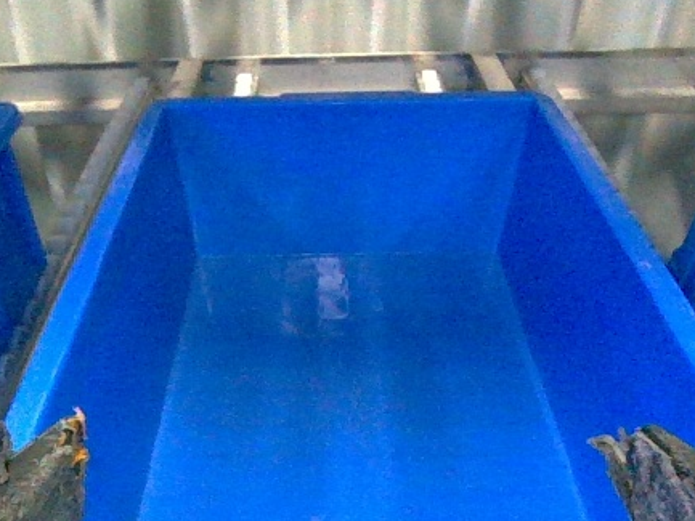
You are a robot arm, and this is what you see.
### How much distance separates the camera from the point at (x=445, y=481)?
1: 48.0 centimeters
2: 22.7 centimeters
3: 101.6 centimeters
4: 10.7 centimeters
1

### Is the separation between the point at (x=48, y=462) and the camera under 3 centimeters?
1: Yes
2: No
2

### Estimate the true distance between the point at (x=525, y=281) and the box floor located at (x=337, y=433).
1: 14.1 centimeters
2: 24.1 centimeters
2

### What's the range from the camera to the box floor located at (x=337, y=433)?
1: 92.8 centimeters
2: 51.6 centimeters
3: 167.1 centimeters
2

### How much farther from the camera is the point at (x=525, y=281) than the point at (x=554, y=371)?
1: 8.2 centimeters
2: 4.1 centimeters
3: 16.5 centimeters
1

